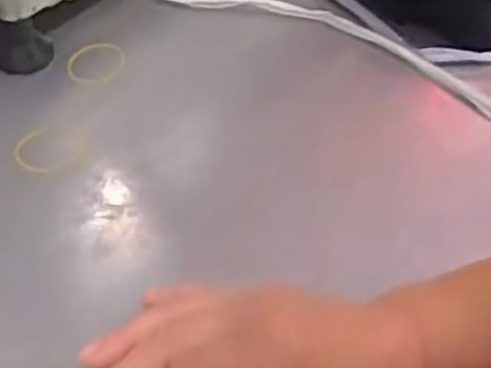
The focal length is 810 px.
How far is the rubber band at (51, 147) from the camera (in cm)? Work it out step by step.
Edge pixels: (13, 149), (87, 149)
Real size ≈ 4.6 cm
Size in the image = 87 - 13 = 74 px
Depth = focal length · real size / size in the image = 810 · 4.6 / 74 = 50.4 cm
